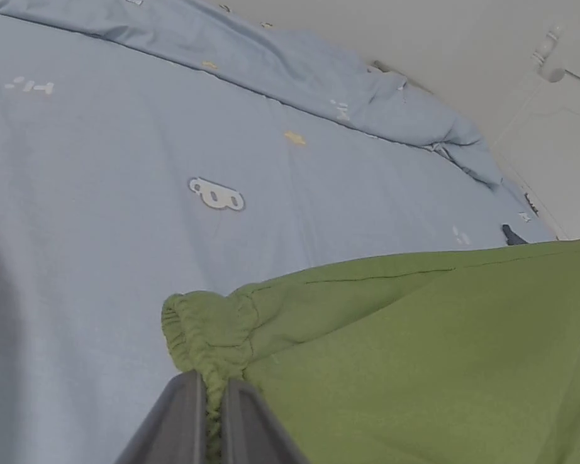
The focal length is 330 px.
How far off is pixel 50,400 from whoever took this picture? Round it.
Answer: 12 cm from the camera.
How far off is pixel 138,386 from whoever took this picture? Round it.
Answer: 15 cm from the camera.
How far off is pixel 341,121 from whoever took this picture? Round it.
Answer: 56 cm from the camera.
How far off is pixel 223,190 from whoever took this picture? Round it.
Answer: 28 cm from the camera.
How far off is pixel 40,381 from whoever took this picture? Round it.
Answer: 12 cm from the camera.
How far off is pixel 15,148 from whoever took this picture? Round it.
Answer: 19 cm from the camera.
